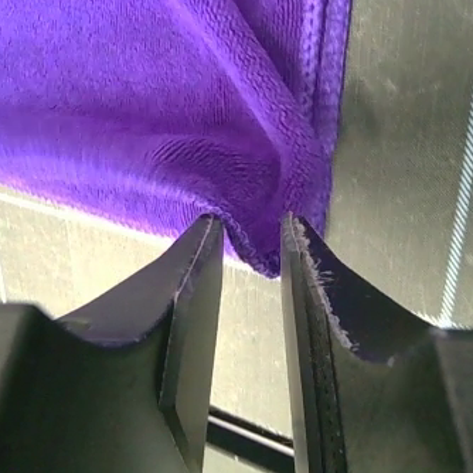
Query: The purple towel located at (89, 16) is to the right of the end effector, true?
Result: No.
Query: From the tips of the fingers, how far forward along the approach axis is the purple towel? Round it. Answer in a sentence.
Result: The remaining forward travel before the fingers are even with the purple towel is 8 cm.
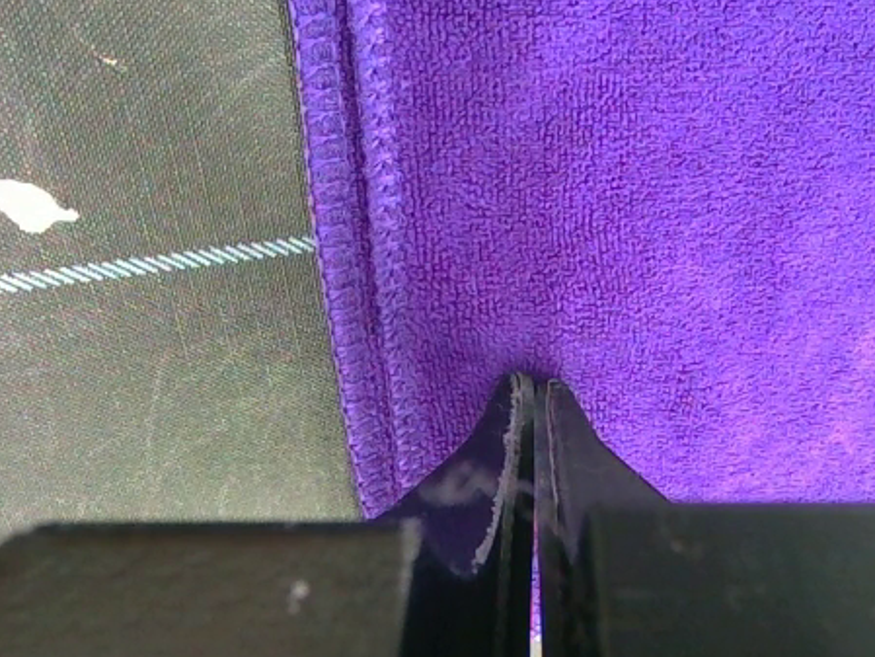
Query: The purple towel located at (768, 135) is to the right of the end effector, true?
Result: Yes.
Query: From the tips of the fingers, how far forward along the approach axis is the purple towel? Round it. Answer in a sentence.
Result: The remaining forward travel before the fingers are even with the purple towel is 3 cm.
